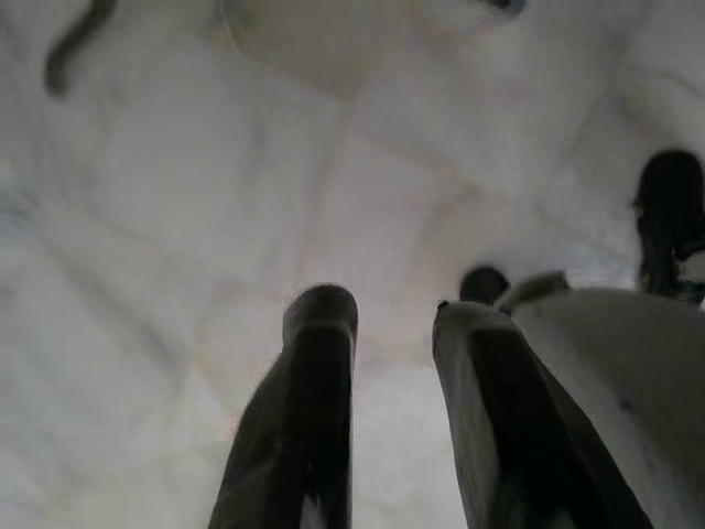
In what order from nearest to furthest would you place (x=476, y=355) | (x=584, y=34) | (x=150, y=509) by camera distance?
(x=476, y=355) < (x=584, y=34) < (x=150, y=509)

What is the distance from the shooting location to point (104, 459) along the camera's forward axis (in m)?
0.81

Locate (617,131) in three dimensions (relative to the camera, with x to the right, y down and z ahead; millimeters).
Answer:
(327, -168, 559)

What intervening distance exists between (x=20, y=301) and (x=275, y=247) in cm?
53.1

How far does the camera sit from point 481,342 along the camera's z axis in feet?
0.24

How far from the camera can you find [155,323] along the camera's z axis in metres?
0.72

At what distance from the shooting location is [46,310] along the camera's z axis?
79.7 centimetres

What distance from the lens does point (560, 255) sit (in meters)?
0.59

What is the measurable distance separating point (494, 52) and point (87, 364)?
822 mm

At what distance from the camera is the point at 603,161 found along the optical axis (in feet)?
1.86

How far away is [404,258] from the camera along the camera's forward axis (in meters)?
0.62

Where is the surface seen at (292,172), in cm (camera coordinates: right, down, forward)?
(-9.1, -13.0, 62.6)

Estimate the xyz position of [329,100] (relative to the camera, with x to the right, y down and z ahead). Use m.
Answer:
(-0.037, -0.222, 0.603)

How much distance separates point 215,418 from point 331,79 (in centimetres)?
54.8

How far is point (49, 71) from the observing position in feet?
2.38

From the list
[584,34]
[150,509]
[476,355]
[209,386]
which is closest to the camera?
[476,355]

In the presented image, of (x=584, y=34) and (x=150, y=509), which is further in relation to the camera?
(x=150, y=509)

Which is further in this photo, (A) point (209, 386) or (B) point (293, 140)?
(A) point (209, 386)

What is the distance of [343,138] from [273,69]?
13.4cm

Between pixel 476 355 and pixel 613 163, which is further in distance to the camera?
pixel 613 163

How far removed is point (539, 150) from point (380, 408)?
420 mm

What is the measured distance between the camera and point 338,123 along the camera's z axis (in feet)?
1.99

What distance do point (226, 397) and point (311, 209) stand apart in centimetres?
32.9
